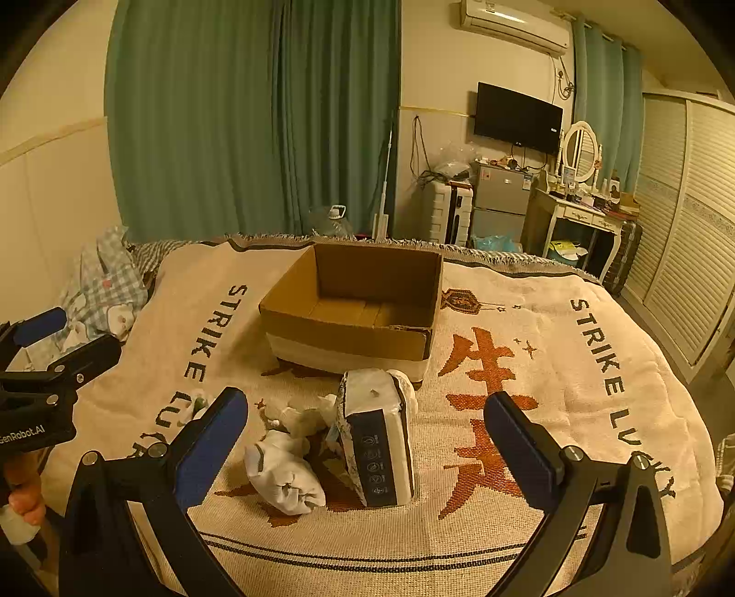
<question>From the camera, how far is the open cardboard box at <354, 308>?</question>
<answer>50.2 centimetres.</answer>
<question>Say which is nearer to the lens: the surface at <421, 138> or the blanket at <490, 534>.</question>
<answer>The blanket at <490, 534>.</answer>
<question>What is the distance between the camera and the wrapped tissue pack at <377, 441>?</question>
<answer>20.3 centimetres.</answer>
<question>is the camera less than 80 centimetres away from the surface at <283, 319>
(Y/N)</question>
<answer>Y.</answer>
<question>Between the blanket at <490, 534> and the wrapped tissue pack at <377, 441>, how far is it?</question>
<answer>14.8 centimetres.</answer>
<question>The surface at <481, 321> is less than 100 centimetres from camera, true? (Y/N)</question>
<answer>Y.</answer>
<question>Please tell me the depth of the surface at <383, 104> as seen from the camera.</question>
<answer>175.3 centimetres.</answer>
